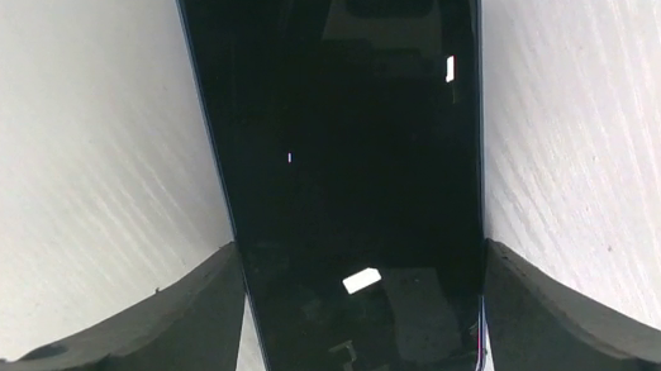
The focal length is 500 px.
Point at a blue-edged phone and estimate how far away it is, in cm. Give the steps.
Location: (337, 136)
Opposite edges: (216, 156), (482, 132)
Size in the image = √((482 − 216)² + (156 − 132)²) = 267 px
Real size ≈ 7.1 cm
Distance = focal length × real size / size in the image = 500 × 7.1 / 267 = 13.3 cm
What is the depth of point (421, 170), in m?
0.135
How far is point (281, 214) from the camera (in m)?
0.141
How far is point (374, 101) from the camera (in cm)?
12.6
